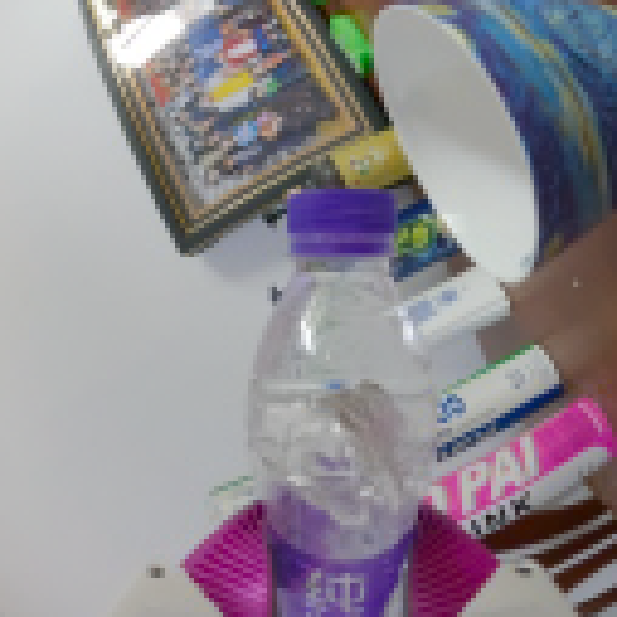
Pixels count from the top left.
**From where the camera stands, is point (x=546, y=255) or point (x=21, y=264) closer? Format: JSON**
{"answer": "point (x=546, y=255)"}

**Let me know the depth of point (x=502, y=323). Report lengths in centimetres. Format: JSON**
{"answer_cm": 48}

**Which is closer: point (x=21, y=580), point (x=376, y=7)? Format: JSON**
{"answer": "point (x=376, y=7)"}

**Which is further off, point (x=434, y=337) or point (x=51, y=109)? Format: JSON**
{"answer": "point (x=51, y=109)"}

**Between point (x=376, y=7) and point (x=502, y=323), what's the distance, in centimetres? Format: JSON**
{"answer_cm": 39}

